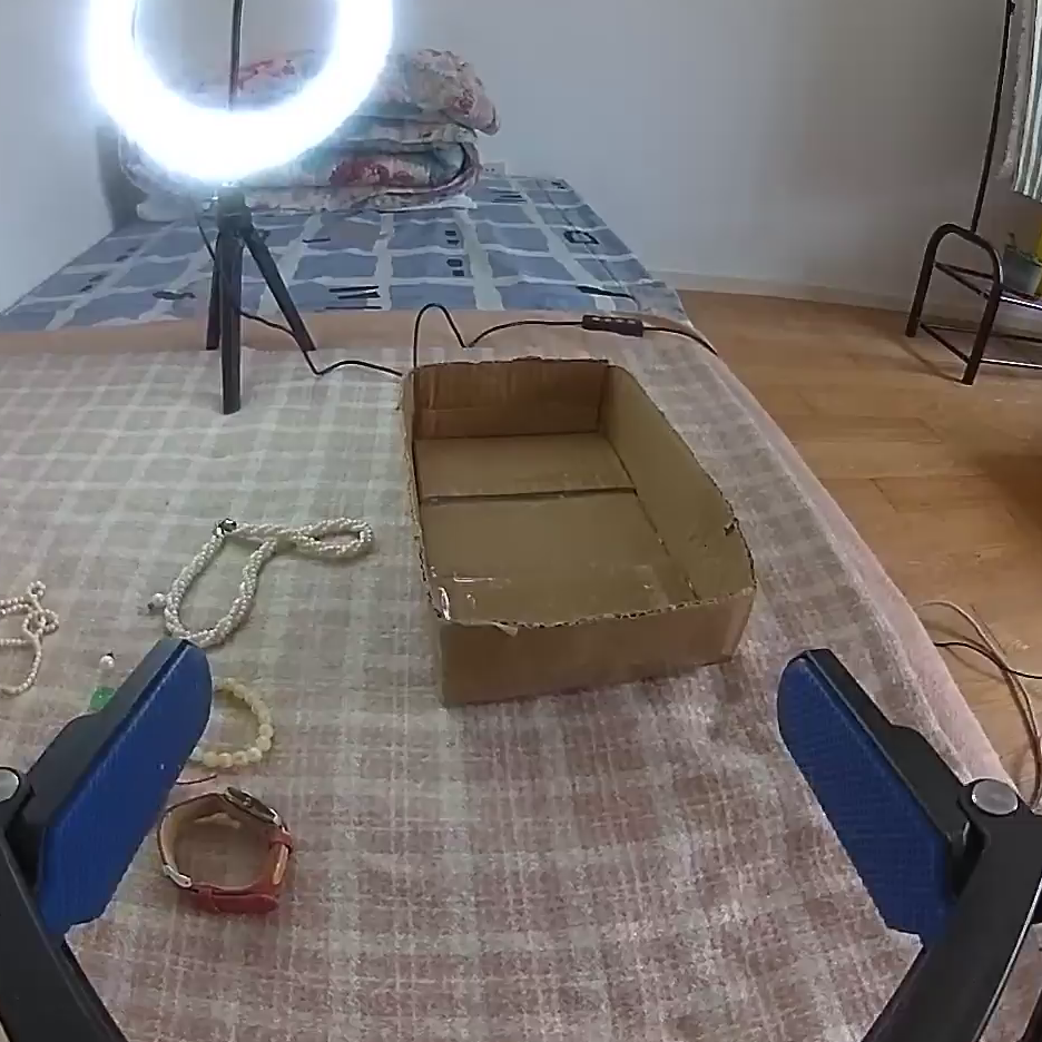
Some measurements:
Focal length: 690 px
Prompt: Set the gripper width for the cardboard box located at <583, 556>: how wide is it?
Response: 0.192 m.

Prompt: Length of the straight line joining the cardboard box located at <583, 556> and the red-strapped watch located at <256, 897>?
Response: 0.281 m.

